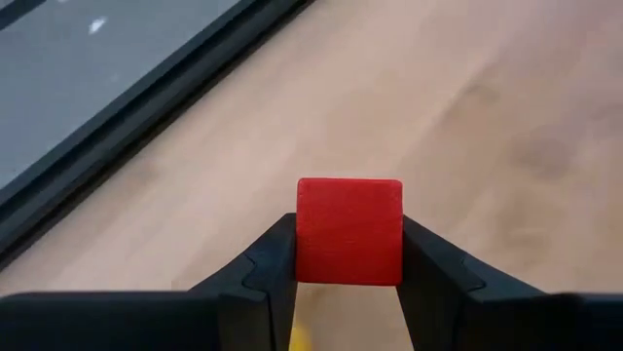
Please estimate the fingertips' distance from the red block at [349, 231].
approx. 24 millimeters
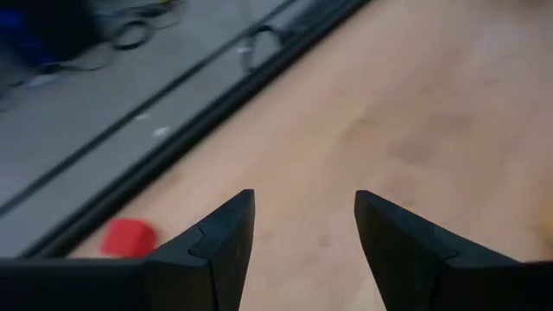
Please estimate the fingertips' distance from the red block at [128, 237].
approx. 176 millimeters
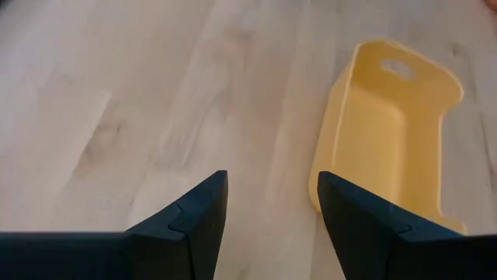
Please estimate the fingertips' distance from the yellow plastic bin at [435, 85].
approx. 204 millimeters
